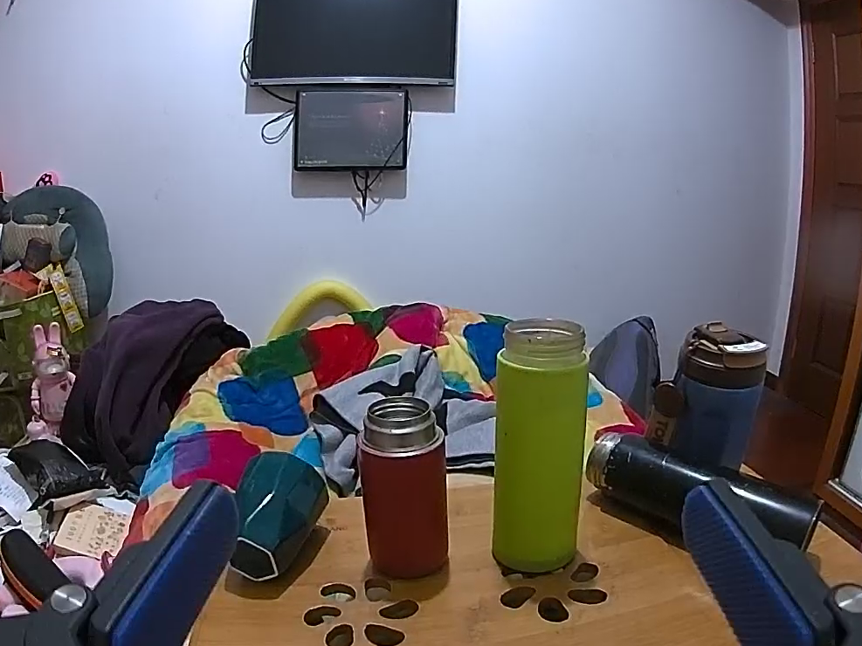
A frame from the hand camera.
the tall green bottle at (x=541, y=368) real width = 6.0 cm
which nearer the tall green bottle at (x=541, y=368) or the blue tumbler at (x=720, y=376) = the tall green bottle
